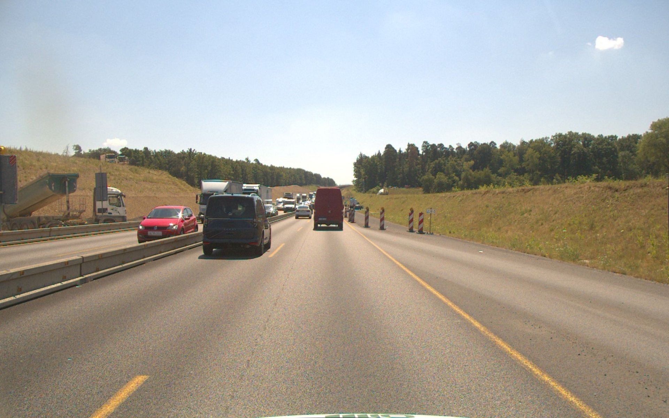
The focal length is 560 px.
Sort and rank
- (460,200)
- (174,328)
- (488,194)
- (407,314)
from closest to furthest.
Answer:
(174,328) → (407,314) → (488,194) → (460,200)

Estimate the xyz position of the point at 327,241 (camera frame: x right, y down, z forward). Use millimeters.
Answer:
(-545, 1463, 24216)

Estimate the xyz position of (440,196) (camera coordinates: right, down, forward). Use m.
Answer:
(11.54, -0.94, 64.30)

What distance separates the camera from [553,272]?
13.6 m

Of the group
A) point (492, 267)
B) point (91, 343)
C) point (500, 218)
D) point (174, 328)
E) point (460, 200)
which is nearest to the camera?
point (91, 343)

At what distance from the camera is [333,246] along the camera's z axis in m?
21.1

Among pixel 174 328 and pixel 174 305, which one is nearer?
pixel 174 328

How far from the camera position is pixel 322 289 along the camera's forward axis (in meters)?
10.5

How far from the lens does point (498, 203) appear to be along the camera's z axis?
1583 inches

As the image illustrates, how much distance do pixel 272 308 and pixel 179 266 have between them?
6.43 m

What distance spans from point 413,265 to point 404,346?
28.2 ft

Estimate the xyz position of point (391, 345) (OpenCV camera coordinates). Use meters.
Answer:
(0.57, 1.50, 6.31)

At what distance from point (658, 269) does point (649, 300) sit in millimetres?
7644

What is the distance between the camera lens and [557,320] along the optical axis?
7724 millimetres

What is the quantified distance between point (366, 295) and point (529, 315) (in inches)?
107

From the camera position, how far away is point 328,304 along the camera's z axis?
28.9 feet

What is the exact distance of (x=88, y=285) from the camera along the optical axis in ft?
35.3

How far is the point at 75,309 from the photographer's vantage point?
8.34m

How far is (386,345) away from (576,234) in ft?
67.4

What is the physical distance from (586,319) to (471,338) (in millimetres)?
2320

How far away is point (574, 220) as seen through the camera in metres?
26.4

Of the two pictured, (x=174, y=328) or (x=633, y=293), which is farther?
(x=633, y=293)

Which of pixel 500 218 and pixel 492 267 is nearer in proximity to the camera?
pixel 492 267
